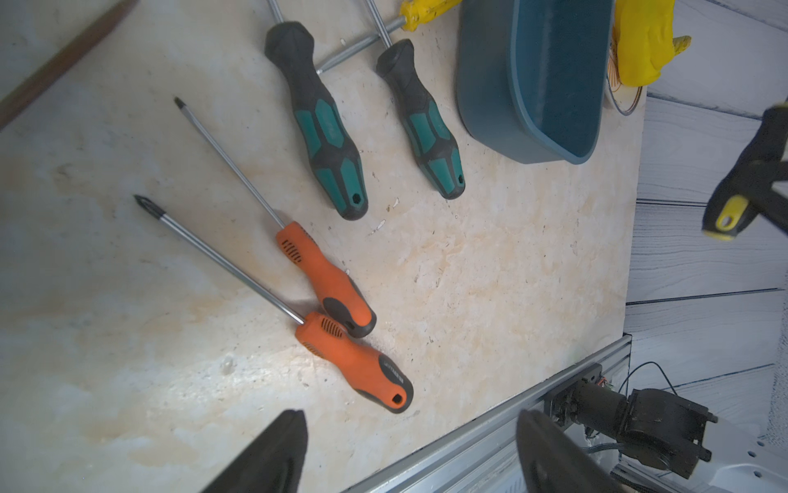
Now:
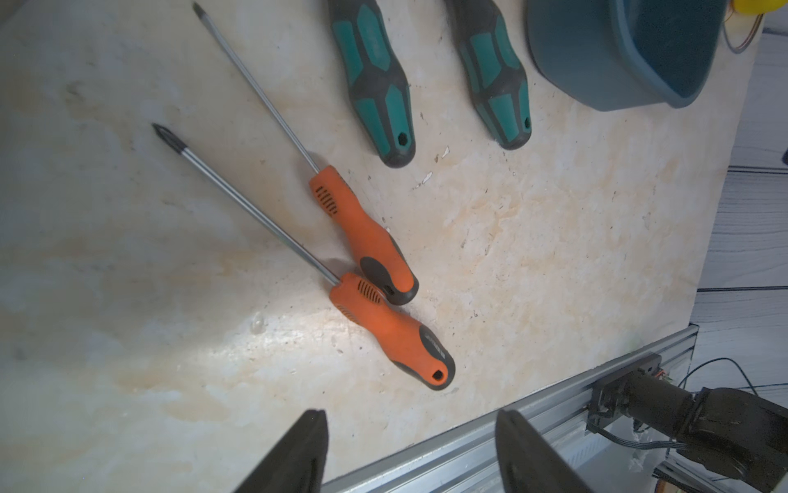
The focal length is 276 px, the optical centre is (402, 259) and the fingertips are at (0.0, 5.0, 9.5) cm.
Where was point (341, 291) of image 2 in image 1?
[306, 329]
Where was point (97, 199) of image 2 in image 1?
[78, 263]
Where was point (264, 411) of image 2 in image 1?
[232, 449]
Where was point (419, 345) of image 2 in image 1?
[379, 373]
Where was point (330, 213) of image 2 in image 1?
[294, 261]
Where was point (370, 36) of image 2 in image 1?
[326, 122]
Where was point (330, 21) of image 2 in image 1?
[292, 107]
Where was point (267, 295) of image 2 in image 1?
[236, 338]
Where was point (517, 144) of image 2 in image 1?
[454, 195]
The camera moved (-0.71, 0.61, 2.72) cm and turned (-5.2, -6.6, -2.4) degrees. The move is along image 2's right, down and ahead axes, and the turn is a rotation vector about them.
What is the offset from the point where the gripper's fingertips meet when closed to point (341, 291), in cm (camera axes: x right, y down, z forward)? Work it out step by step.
Same point in image 1: (306, 329)
Lens distortion: small
With the camera's turn undone = (306, 329) rotated by (5.2, 6.6, 2.4) degrees = (340, 298)
Parallax in y = 298 - 291 = 7 px, too small to triangulate
Depth: about 15.0 cm
Right of the camera = (x - centre x) * depth / focal length = (341 - 402) * 15.0 / 276 = -3.3 cm
Down from the camera = (y - centre y) * depth / focal length = (291 - 259) * 15.0 / 276 = 1.7 cm
From the fingertips = (right, down, depth) - fingertips = (-3.3, 1.7, 15.0) - (0.0, 5.0, 9.5) = (-3.3, -3.3, 5.5) cm
Between the fingers? no
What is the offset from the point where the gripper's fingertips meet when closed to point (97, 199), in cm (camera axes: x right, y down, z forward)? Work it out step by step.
Same point in image 1: (78, 263)
Lens distortion: small
With the camera's turn undone = (78, 263) rotated by (5.2, 6.6, 2.4) degrees = (144, 227)
Parallax in x = 144 - 97 = 47 px
Pixels from centre = 144 - 402 = -258 px
Depth = (focal length * move right - pixels from centre * move ahead) / parallax = (276 * (-0.71) - (-258) * 2.72) / 47 = (-195.96 - (-701.76)) / 47 = 505.8 / 47 = 10.8 cm
Right of the camera: about -11.9 cm
Down from the camera: about -2.2 cm
From the fingertips = (right, down, depth) - fingertips = (-11.9, -2.2, 10.8) - (0.0, 5.0, 9.5) = (-11.9, -7.2, 1.3) cm
Between the fingers? no
